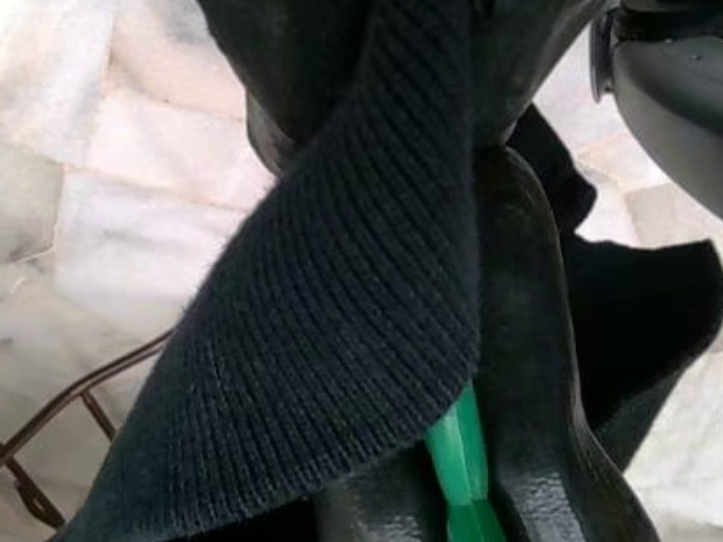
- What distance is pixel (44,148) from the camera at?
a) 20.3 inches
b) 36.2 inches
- b) 36.2 inches
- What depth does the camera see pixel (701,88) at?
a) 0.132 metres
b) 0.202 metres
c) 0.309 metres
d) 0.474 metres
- c) 0.309 metres
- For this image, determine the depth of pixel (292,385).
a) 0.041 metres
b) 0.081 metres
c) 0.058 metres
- c) 0.058 metres
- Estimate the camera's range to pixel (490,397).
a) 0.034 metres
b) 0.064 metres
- b) 0.064 metres
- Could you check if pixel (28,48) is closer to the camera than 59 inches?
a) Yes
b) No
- a) Yes
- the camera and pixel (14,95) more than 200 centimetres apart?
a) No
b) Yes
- a) No
